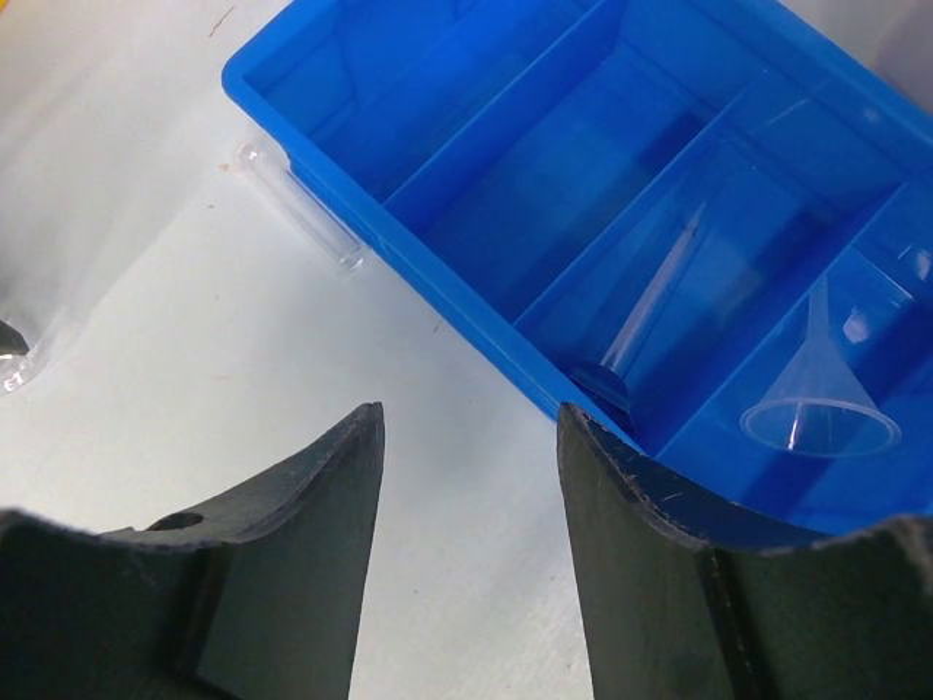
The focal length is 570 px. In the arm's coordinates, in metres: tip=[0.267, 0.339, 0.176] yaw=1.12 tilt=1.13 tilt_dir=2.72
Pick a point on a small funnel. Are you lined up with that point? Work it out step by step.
Small funnel: at (789, 422)
Spot straight below the gripper: (488, 457)
Offset right in the picture ≈ 0.152 m
Offset up in the picture ≈ 0.015 m
Picture right, in the arm's axes = (cos(yaw), sin(yaw)) = (cos(1.12), sin(1.12)) = (0.436, 0.900)
Picture up, in the arm's axes = (-sin(yaw), cos(yaw)) = (-0.900, 0.436)
Move = offset right · picture right + offset up · picture up = 0.152 · (0.436, 0.900) + 0.015 · (-0.900, 0.436) = (0.053, 0.143) m
Goal = tip + move = (0.267, 0.339) + (0.053, 0.143) = (0.320, 0.482) m
Distance to move = √(0.053² + 0.143²) = 0.153 m
Lined up (within 0.02 m)? 0.153 ≥ 0.02, so no
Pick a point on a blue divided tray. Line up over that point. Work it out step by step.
Blue divided tray: at (522, 152)
Spot straight below the gripper: (488, 457)
Offset right in the picture ≈ 0.022 m
Offset up in the picture ≈ 0.171 m
Picture right, in the arm's axes = (cos(yaw), sin(yaw)) = (cos(1.12), sin(1.12)) = (0.436, 0.900)
Picture up, in the arm's axes = (-sin(yaw), cos(yaw)) = (-0.900, 0.436)
Move = offset right · picture right + offset up · picture up = 0.022 · (0.436, 0.900) + 0.171 · (-0.900, 0.436) = (-0.144, 0.094) m
Goal = tip + move = (0.267, 0.339) + (-0.144, 0.094) = (0.123, 0.433) m
Distance to move = √((-0.144)² + 0.094²) = 0.172 m
Lined up before moving (within 0.02 m)? 0.172 ≥ 0.02, so no
